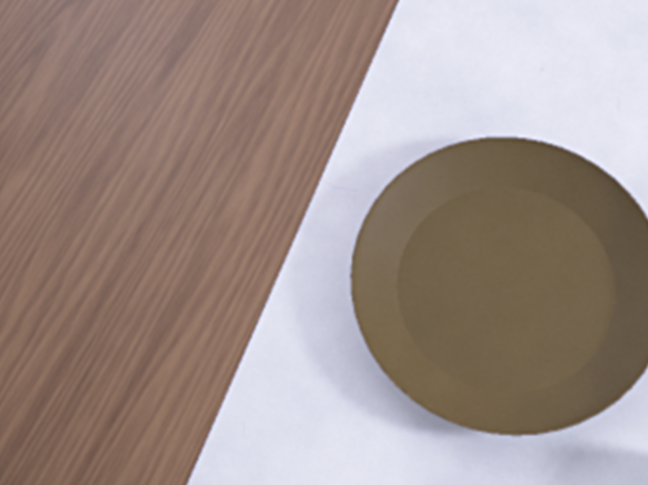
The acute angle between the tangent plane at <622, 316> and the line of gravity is 65°.
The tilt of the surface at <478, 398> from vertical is 64°.
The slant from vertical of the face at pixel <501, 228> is 90°.
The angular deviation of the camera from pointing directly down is 23°.
